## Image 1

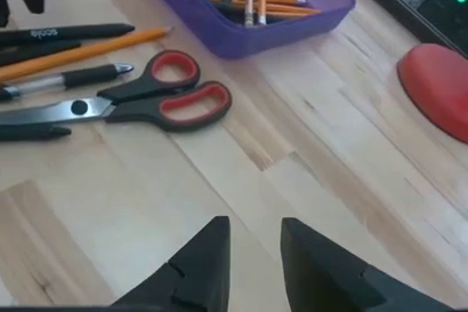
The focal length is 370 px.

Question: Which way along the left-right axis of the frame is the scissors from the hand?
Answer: Left

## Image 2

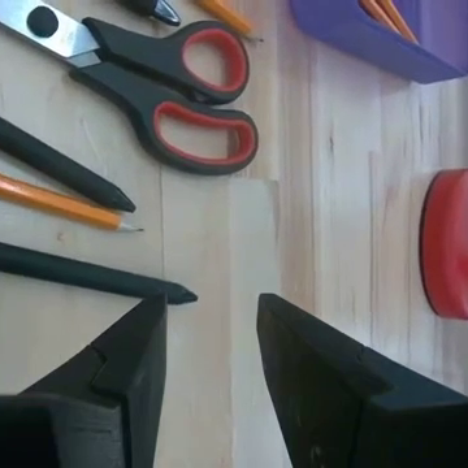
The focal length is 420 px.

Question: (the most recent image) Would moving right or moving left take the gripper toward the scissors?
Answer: Left

